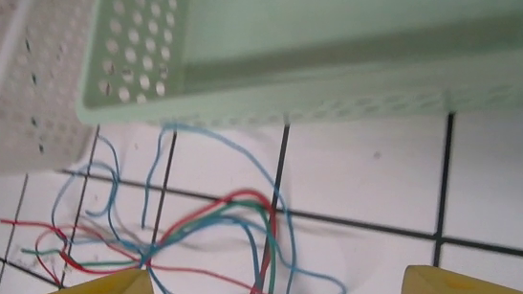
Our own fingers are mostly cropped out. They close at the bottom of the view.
[request] What depth would a depth sensor at the camera report for the white basket at pixel (x=12, y=79)?
Options: 10.2 inches | 41.8 inches | 20.7 inches | 84.4 inches
[reply] 10.2 inches
[request] What depth would a depth sensor at the camera report for the light green basket at pixel (x=235, y=19)?
Options: 20.0 inches | 11.6 inches
[reply] 11.6 inches
[request] If the gripper were to line up with the light green basket at pixel (x=235, y=19), would it shift left or right?
Options: left | right
[reply] left
[request] How far must the arm move sideways so the gripper is aligned with the white basket at pixel (x=12, y=79)?
Options: 7.1 inches to the left | 7.1 inches to the right
[reply] 7.1 inches to the left
